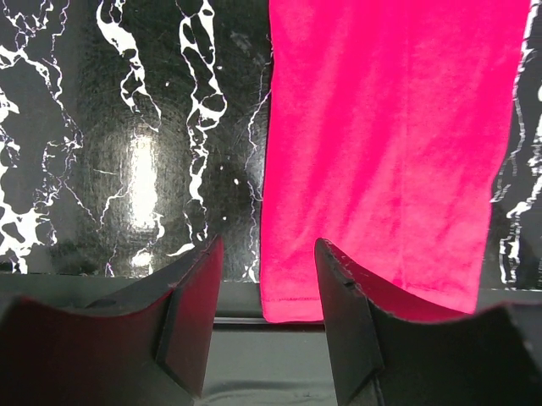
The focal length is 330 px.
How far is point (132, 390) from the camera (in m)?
0.06
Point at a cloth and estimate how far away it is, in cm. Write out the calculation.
Pixel: (392, 90)
Endpoints: (267, 156), (500, 164)
Size in pixels = √((500 − 267)² + (164 − 156)²) = 233 px
Physical size ≈ 19.5 cm
Distance = focal length × physical size ÷ size in pixels = 330 × 19.5 ÷ 233 = 27.6 cm
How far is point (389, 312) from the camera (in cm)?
6.8
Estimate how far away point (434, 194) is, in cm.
27.0
